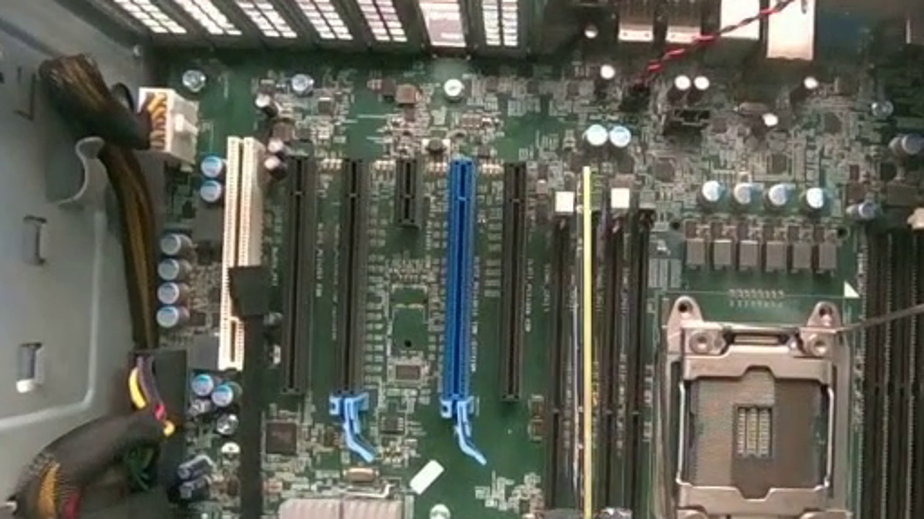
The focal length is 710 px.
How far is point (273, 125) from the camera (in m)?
0.27
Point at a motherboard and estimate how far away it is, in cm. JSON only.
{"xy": [550, 270], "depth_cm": 27.7}
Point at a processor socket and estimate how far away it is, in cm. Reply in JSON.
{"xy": [751, 442], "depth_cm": 27.7}
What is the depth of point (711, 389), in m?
0.28
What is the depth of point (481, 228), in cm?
27.8
